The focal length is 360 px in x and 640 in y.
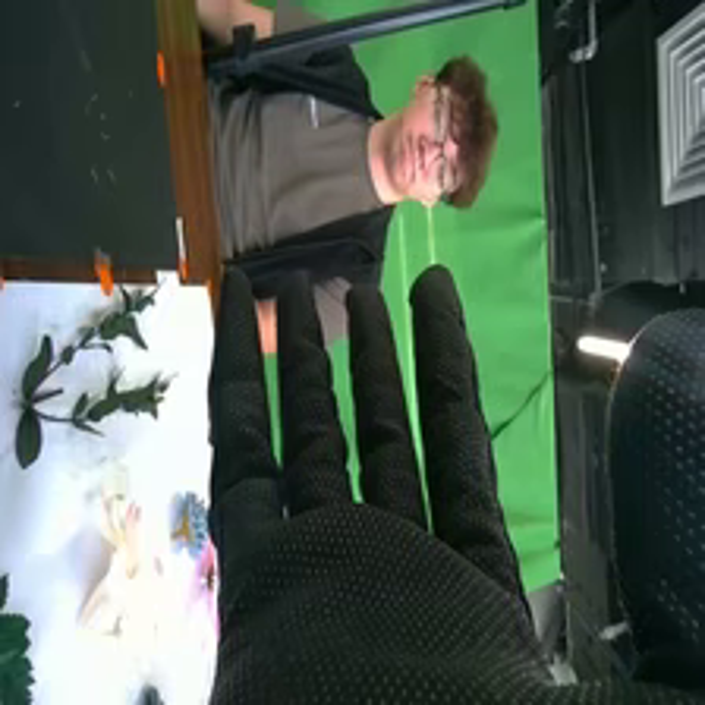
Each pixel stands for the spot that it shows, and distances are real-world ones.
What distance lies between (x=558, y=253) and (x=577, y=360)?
0.42 metres

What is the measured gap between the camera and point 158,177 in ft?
1.09

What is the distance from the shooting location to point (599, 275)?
1.91 meters

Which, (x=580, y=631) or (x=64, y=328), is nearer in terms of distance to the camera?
(x=64, y=328)

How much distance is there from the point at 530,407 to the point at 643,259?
3.058 ft

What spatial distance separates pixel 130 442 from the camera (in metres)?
0.26

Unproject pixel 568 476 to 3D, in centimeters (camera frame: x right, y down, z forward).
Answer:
(128.4, 43.1, 213.8)

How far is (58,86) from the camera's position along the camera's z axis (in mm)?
215

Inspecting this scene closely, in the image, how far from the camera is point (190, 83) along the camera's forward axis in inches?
17.06

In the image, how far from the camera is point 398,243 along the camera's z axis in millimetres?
1298

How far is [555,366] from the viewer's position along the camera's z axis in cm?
215.5

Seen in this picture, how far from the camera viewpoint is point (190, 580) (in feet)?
1.06

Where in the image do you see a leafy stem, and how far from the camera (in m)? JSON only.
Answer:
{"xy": [86, 401], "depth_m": 0.216}

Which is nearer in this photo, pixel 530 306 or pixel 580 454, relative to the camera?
pixel 530 306

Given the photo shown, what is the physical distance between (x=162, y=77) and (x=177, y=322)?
5.58 inches

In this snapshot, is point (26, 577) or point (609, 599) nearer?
point (26, 577)

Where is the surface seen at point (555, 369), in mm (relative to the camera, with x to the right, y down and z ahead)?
(1215, 67, 2155)

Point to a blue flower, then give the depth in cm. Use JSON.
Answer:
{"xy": [190, 524], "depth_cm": 30.6}

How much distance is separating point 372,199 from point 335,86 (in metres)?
0.18
